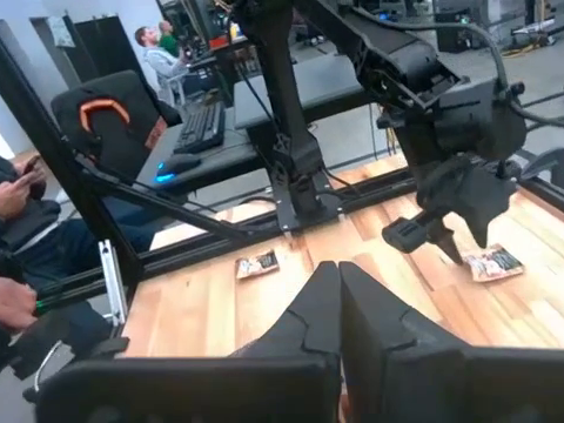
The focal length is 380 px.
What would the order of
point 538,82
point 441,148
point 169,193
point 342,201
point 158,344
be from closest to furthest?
point 441,148, point 158,344, point 342,201, point 169,193, point 538,82

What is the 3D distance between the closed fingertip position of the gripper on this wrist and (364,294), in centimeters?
2.7

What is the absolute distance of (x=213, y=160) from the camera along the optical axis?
3.338ft

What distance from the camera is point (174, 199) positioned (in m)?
1.01

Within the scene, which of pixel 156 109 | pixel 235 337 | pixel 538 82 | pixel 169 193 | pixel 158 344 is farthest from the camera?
pixel 538 82

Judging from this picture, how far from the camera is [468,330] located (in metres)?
0.44

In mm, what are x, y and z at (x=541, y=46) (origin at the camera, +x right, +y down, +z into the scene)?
(2879, -1834, 4058)

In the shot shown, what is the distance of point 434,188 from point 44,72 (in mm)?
5503

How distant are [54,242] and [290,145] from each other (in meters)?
1.10

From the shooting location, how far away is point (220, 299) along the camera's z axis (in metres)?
0.63

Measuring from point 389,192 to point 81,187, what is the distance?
549mm

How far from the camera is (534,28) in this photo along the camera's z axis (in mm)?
4153

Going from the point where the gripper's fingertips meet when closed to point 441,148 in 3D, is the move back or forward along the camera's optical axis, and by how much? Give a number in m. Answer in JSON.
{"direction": "forward", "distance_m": 0.286}

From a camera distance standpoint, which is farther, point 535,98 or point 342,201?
point 535,98

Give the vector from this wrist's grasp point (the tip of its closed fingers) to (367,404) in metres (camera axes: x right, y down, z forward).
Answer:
(0.001, 0.018, -0.035)

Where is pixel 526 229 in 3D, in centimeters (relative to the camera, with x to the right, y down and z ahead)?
(36.7, 2.7, 54.8)

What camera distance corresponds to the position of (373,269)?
0.58 m

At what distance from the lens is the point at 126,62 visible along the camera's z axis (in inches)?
185.06

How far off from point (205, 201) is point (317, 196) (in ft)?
1.27

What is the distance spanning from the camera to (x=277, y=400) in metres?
0.04

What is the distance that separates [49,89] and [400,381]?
18.600 ft

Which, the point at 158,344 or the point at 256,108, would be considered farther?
the point at 256,108

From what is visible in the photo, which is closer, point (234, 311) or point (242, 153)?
point (234, 311)

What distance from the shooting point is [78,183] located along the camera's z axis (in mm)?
646

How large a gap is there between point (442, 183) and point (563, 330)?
21.1 cm

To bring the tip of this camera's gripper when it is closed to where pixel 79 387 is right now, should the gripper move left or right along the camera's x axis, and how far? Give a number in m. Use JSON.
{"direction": "left", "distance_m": 0.035}

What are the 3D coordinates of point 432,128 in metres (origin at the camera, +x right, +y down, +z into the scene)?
(0.158, -0.087, 0.390)
